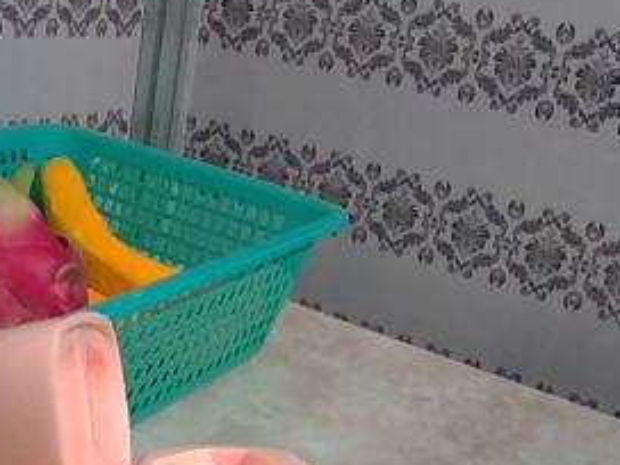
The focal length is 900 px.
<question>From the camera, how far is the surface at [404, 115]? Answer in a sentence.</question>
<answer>In this image, the depth of the surface at [404, 115] is roughly 0.73 m.</answer>
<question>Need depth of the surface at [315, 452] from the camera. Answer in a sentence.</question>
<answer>The range from the camera to the surface at [315, 452] is 0.49 m.</answer>
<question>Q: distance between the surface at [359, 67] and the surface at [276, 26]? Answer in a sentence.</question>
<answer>The direct distance between the surface at [359, 67] and the surface at [276, 26] works out to 0.08 m.</answer>
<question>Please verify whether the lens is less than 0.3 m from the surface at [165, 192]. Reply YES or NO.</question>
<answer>NO</answer>
